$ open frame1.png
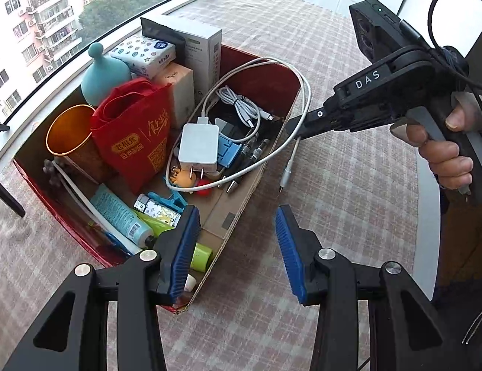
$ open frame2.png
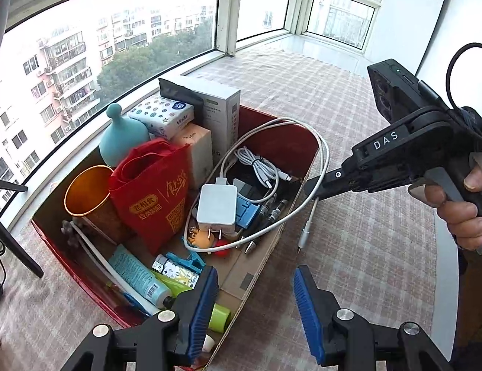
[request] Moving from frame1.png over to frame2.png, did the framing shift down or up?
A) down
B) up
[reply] B
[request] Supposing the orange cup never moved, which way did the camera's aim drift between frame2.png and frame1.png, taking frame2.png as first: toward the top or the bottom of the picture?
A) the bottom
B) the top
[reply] A
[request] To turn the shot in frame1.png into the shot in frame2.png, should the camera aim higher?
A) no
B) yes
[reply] B
